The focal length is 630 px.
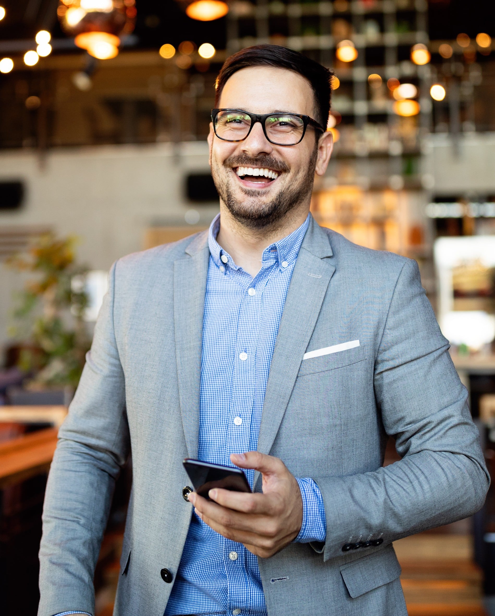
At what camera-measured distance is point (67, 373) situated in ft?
16.8

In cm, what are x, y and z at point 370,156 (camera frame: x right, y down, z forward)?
(182, -225, 933)

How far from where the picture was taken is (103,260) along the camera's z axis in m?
10.2

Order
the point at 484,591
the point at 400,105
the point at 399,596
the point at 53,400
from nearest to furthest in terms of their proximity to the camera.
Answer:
the point at 399,596
the point at 484,591
the point at 53,400
the point at 400,105

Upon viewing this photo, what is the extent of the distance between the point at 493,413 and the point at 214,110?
5.27m

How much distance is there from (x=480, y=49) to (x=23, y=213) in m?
7.61

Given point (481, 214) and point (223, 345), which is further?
point (481, 214)

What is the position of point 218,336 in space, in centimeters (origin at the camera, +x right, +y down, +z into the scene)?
(-6, 6, 137)

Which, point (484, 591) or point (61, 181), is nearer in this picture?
point (484, 591)

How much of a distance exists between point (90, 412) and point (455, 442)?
758 millimetres

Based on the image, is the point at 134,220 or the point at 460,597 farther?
the point at 134,220

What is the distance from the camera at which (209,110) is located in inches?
366

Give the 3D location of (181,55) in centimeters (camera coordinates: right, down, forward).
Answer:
(-109, -414, 1029)

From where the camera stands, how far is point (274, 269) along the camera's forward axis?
1.42 m

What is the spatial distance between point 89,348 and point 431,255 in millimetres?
5514

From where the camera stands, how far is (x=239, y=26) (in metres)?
9.78

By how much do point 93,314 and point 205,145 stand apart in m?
3.13

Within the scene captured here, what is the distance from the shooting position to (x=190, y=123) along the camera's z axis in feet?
31.9

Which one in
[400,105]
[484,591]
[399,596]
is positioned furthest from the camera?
[400,105]

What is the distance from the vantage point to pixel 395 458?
5.41 metres

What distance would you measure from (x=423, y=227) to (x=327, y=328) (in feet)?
27.1

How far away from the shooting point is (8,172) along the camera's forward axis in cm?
1009

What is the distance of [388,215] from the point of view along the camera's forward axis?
29.9 ft
